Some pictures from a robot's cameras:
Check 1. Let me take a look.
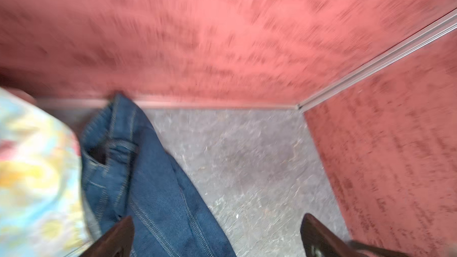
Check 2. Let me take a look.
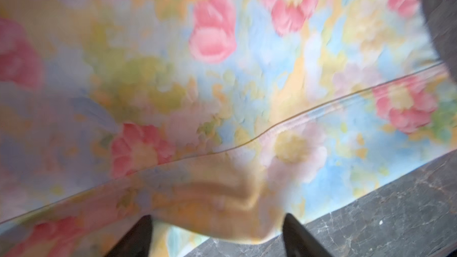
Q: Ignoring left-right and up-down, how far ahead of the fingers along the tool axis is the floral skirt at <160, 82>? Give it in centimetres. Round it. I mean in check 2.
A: Estimated 4 cm.
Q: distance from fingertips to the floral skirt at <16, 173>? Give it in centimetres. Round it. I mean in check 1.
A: Close to 28 cm.
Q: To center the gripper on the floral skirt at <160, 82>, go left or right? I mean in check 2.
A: Left!
